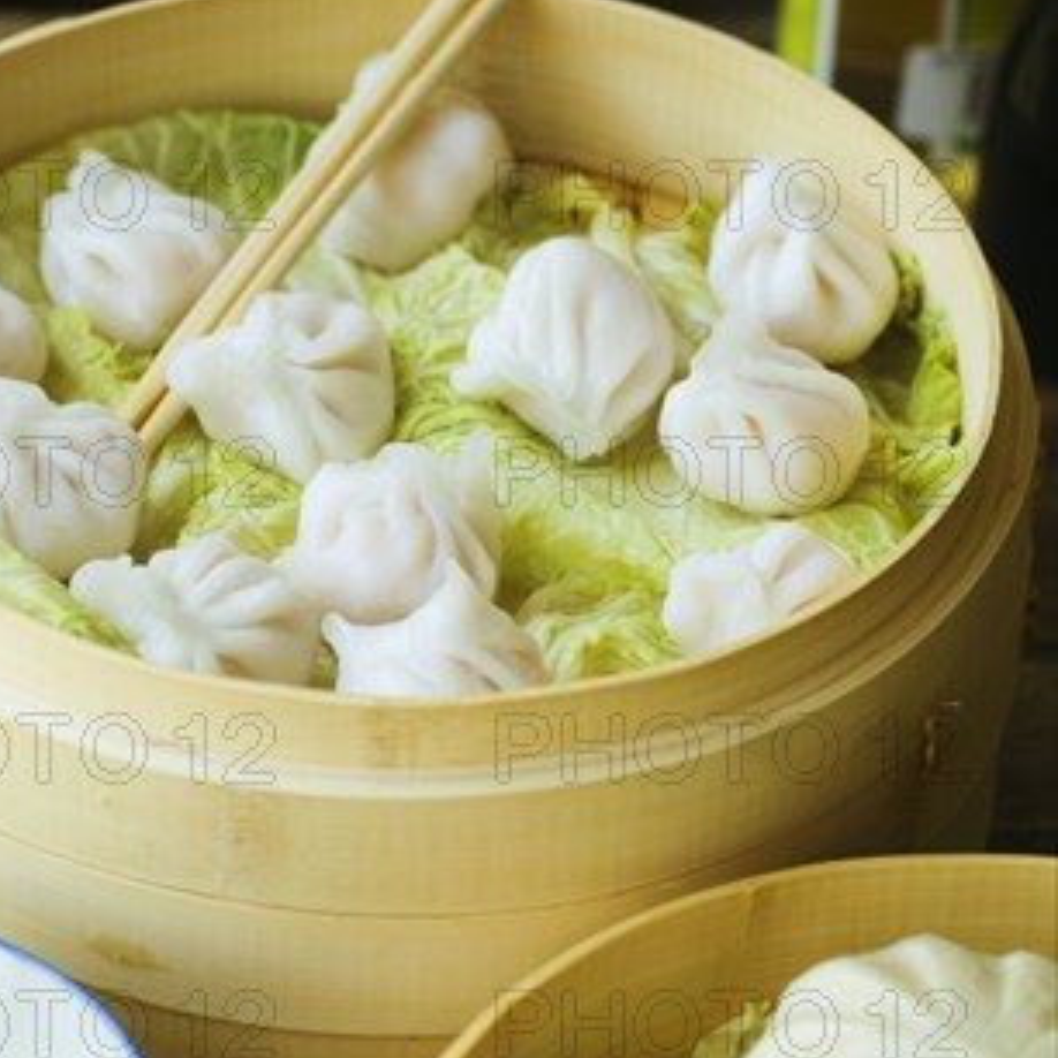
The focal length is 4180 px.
closer one? the white dumpling @ (205, 610) / the wooden chopstick @ (430, 50)

The white dumpling.

Next: overall length of the white dumpling @ (205, 610). (in inches)

1.8in.

